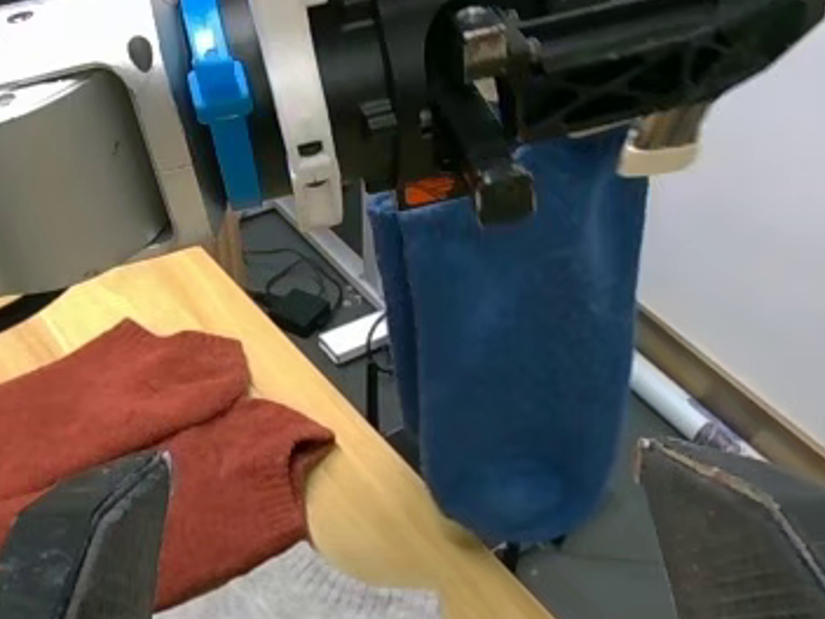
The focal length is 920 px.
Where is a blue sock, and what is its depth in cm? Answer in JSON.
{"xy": [516, 331], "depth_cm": 29.8}
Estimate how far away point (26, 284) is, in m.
0.20
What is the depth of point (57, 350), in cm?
47.3
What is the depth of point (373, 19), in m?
0.19
